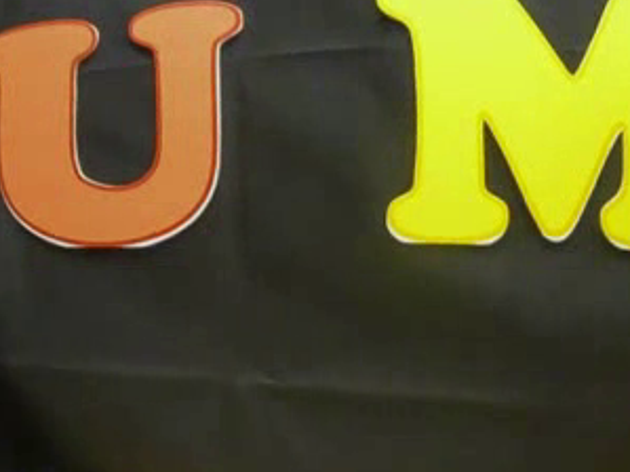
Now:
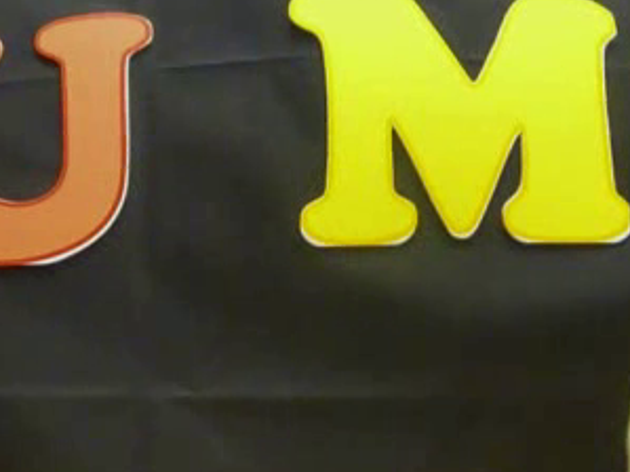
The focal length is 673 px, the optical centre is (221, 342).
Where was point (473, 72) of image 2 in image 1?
[571, 65]
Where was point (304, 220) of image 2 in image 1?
[392, 215]
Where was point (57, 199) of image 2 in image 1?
[152, 184]
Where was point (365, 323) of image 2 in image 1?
[451, 323]
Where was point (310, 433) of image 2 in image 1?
[390, 429]
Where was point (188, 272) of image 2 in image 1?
[277, 263]
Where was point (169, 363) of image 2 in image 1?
[256, 351]
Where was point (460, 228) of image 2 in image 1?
[554, 230]
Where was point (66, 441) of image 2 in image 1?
[154, 419]
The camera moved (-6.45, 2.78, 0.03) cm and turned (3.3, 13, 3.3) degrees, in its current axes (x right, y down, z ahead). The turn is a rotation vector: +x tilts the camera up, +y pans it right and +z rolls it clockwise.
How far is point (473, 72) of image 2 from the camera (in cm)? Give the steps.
In image 1: (571, 65)
Lens distortion: too large to triangulate
Depth by eye ≈ 56.4 cm
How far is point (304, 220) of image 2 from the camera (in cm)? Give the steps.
In image 1: (392, 215)
Lens distortion: too large to triangulate
Depth by eye ≈ 60.7 cm
